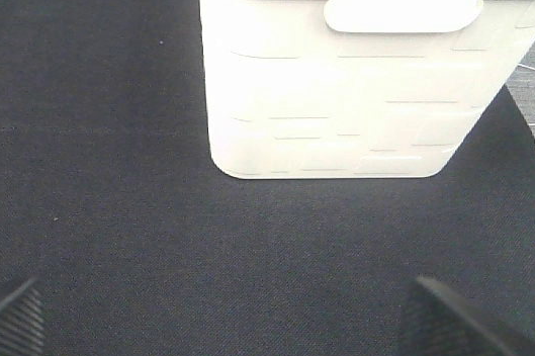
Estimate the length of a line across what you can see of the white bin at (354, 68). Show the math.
Actual span ≈ 21.4 cm
Edges: (205, 67), (515, 67)
Span in pixels = 515 - 205 = 310 px
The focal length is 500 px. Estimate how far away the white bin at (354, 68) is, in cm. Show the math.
Distance = focal length · actual span / span in pixels = 500 · 21.4 / 310 = 34.5 cm
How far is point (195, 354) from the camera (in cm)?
35.5
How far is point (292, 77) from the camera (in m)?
0.351
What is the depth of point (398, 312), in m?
0.380
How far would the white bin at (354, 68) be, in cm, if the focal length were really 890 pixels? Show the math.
Distance = focal length · actual span / span in pixels = 890 · 21.4 / 310 = 61.4 cm
